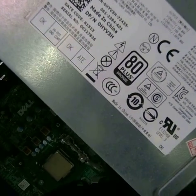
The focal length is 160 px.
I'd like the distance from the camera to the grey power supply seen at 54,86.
Estimated at 0.065 meters.
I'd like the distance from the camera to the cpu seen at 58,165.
Estimated at 0.211 meters.
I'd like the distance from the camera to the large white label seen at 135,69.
Estimated at 0.063 meters.
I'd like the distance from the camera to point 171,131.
Estimated at 0.064 meters.
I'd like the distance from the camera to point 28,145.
Estimated at 0.215 meters.
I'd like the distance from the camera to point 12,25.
Estimated at 0.064 meters.
